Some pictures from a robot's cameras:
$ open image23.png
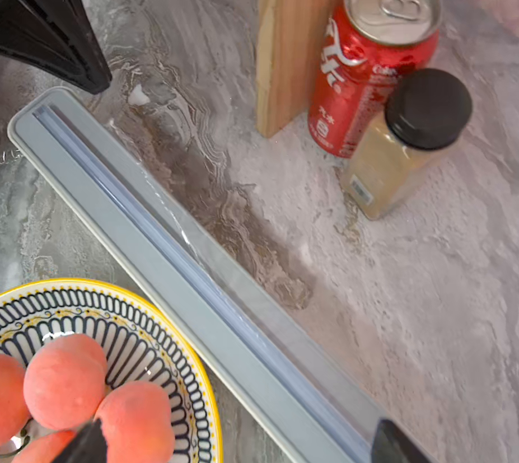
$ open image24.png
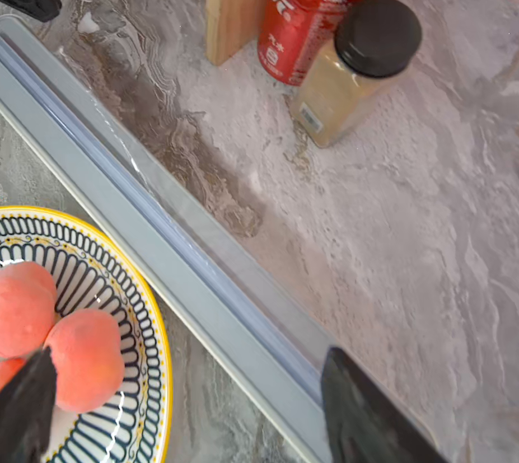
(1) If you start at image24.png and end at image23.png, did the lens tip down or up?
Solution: up
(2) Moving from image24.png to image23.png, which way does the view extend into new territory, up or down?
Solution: up
